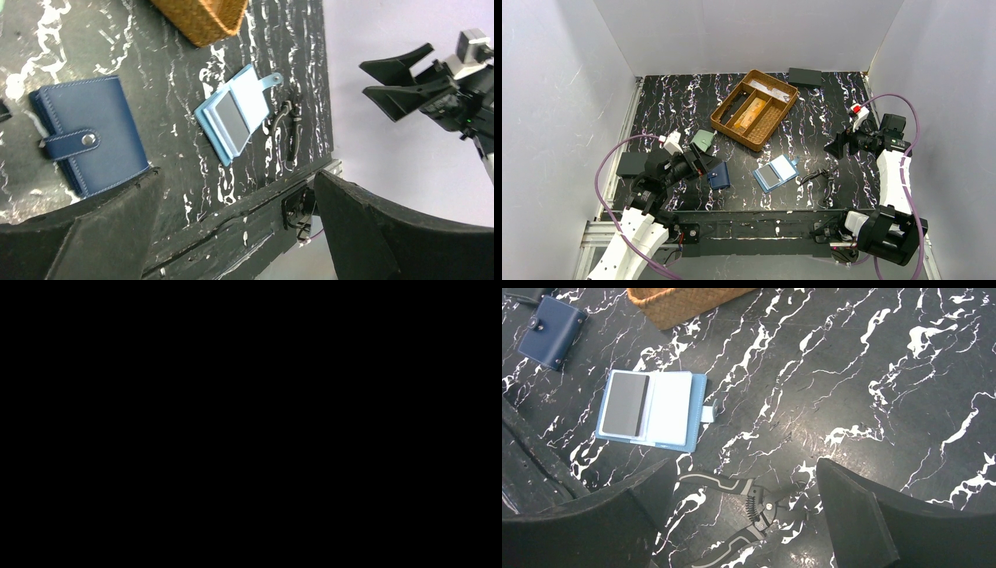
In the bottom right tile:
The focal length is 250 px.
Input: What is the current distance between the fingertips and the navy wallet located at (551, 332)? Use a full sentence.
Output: Right now, the navy wallet located at (551, 332) is 423 mm from the gripper tips.
